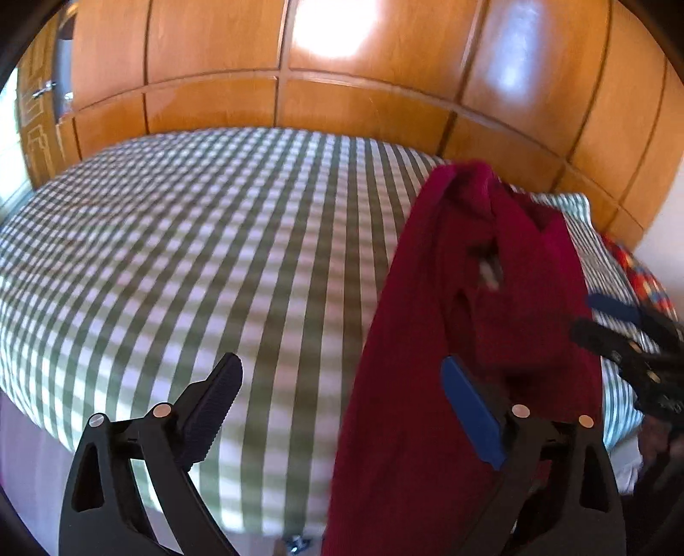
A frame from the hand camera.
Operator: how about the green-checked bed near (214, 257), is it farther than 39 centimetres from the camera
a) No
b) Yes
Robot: a
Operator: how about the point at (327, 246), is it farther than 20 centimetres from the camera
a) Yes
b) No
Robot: a
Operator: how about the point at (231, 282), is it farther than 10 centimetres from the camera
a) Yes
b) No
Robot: a
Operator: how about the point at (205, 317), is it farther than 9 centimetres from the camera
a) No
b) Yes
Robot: b
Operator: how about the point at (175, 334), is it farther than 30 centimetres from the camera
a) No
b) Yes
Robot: a
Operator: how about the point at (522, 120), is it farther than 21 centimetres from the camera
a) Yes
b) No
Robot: a
